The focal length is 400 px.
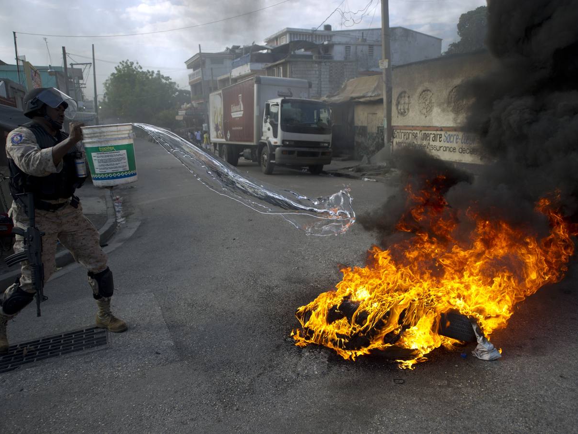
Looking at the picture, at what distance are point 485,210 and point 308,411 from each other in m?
2.37

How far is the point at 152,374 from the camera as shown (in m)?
3.05

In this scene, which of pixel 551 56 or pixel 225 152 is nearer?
pixel 551 56

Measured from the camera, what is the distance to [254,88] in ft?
52.2

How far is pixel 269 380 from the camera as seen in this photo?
289cm

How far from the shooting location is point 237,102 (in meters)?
17.5

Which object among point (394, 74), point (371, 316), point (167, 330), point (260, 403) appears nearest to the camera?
point (260, 403)

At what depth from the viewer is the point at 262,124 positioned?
1569 cm

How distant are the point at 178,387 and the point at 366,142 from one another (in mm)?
17957

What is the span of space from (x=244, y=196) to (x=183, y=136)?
1.54 meters

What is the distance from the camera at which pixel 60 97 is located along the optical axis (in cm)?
336

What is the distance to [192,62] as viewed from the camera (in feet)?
205

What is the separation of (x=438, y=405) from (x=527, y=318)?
5.12 ft

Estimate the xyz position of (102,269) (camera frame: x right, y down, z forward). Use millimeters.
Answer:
(-1691, 474, 3665)

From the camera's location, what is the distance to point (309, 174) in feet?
51.8

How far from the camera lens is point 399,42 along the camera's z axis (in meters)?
30.4

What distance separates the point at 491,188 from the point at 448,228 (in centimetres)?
53

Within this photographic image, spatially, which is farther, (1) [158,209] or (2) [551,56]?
(1) [158,209]

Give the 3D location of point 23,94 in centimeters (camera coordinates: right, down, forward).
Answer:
(-966, -447, 1482)

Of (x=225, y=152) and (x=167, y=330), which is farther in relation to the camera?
(x=225, y=152)

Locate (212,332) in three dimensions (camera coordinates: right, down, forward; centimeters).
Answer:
(-70, 105, 368)

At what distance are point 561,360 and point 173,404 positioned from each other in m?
2.77

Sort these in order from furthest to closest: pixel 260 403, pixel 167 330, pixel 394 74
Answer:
pixel 394 74, pixel 167 330, pixel 260 403
